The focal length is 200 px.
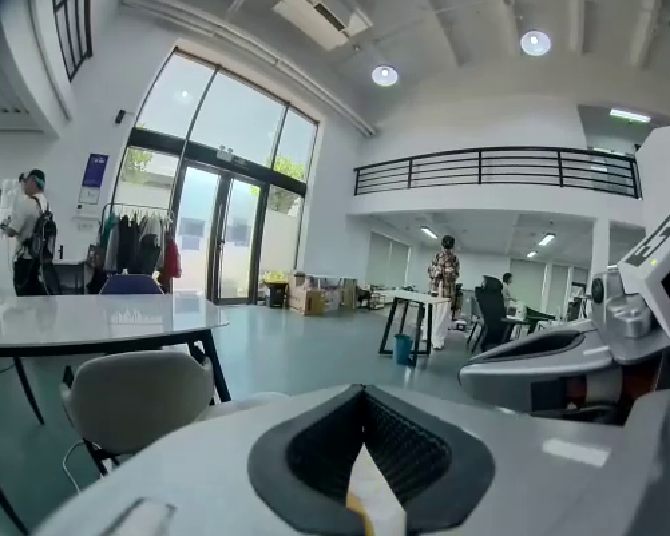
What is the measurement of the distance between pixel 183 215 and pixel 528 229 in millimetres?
6440

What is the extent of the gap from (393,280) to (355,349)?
207.95 inches

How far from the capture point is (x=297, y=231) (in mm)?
4466

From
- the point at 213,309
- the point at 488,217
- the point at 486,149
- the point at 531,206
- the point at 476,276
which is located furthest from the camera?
the point at 476,276

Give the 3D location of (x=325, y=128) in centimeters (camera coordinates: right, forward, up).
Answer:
(-27.5, 429.7, 323.8)

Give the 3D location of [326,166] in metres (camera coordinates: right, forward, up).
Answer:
(-0.214, 4.472, 2.340)

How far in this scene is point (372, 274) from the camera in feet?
20.298

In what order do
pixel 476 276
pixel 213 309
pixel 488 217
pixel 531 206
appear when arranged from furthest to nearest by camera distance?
pixel 476 276 → pixel 488 217 → pixel 531 206 → pixel 213 309

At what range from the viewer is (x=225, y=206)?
3331mm

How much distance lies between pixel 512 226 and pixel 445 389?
154.35 inches

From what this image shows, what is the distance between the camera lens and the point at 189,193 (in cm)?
290.6

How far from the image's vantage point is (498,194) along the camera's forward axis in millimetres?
2682

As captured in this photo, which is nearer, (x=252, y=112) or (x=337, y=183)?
(x=252, y=112)

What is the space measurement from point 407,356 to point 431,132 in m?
4.491

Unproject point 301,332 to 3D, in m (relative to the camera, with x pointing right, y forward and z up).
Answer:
(-0.471, 2.694, -0.877)

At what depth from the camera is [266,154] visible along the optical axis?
12.312ft

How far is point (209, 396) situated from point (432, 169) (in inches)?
182.97

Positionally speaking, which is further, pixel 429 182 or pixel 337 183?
pixel 337 183

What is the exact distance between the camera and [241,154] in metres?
3.410

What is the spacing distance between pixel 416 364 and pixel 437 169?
12.175 ft

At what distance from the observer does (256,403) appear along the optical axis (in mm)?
587

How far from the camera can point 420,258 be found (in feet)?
23.434

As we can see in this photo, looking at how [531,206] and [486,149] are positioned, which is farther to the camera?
[486,149]
